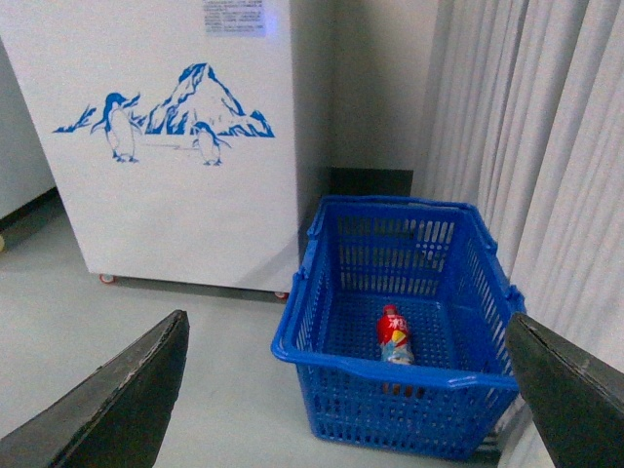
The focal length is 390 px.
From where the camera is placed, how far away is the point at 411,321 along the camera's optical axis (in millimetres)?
822

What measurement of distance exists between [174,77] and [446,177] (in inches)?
25.36

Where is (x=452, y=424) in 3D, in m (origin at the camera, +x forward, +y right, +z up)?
(0.539, 0.197, -0.260)

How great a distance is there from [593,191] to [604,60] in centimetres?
13.2

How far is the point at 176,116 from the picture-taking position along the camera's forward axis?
67.3cm

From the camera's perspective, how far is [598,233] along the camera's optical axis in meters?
0.407

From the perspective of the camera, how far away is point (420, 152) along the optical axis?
1176mm

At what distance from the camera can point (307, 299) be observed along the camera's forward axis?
61.2cm

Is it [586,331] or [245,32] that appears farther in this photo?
[245,32]

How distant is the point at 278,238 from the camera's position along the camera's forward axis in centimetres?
78.5

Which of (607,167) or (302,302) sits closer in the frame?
(607,167)

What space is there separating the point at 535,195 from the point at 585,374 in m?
0.507

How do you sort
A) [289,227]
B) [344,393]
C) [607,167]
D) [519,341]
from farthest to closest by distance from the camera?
[289,227] → [344,393] → [607,167] → [519,341]

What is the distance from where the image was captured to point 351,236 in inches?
32.82

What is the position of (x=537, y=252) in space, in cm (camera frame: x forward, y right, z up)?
(52.5, 30.7, -1.8)

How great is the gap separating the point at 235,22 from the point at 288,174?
0.255 metres

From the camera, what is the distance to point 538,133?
503 mm
